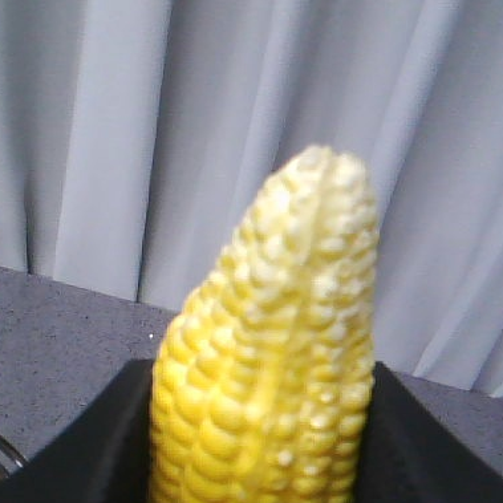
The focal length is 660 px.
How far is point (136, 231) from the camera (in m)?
0.722
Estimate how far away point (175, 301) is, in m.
0.768
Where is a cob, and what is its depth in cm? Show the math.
Position in the image: (262, 388)
Edge pixels: (158, 359), (371, 378)
Size in the image = √((371 - 158)² + (378 - 359)²) = 214 px
True size ≈ 3.3 cm
Depth = focal length × true size / size in the image = 660 × 3.3 / 214 = 10.2 cm
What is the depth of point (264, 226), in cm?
9.5
